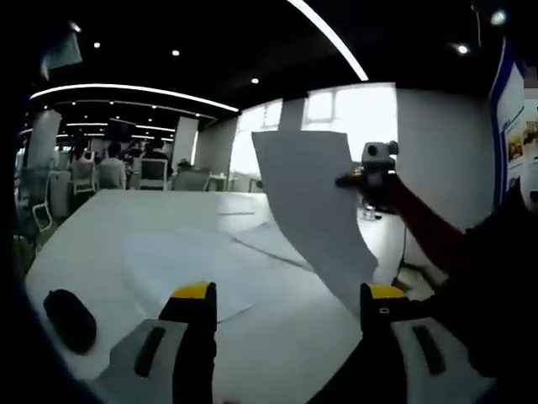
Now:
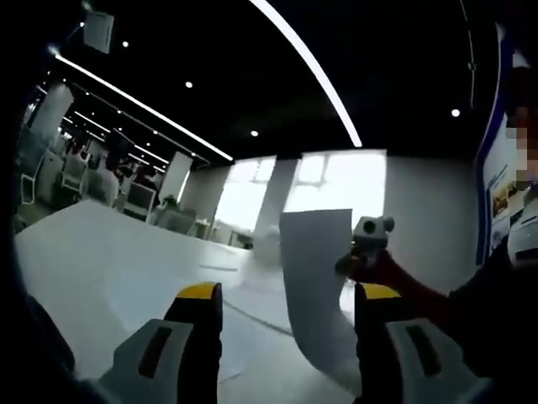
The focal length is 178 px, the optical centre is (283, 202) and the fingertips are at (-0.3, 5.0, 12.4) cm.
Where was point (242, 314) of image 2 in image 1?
[260, 252]
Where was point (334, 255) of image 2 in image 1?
[331, 173]
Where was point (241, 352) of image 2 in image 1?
[255, 288]
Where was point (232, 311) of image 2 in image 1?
[250, 251]
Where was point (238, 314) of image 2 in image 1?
[256, 252]
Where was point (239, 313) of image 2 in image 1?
[257, 252]
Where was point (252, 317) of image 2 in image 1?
[270, 254]
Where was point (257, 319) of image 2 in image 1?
[274, 256]
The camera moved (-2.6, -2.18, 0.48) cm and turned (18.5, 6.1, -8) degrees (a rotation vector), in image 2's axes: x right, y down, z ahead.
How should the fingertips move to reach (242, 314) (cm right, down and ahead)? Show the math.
In image 1: (260, 252)
Lens distortion: too large to triangulate
Estimated depth ≈ 30.1 cm
Right of the camera ≈ -8.3 cm
Down from the camera ≈ 22.5 cm
From the fingertips = (right, down, depth) - fingertips = (-8.3, 22.5, 30.1) - (-0.3, 5.0, 12.4) = (-8.0, 17.5, 17.7) cm
Between the fingers? no
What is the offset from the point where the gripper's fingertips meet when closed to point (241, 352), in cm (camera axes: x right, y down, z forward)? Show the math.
In image 1: (255, 288)
Lens distortion: too large to triangulate
Estimated depth ≈ 17.4 cm
Right of the camera ≈ -5.7 cm
Down from the camera ≈ 20.5 cm
From the fingertips = (right, down, depth) - fingertips = (-5.7, 20.5, 17.4) - (-0.3, 5.0, 12.4) = (-5.4, 15.5, 5.0) cm
Between the fingers? no
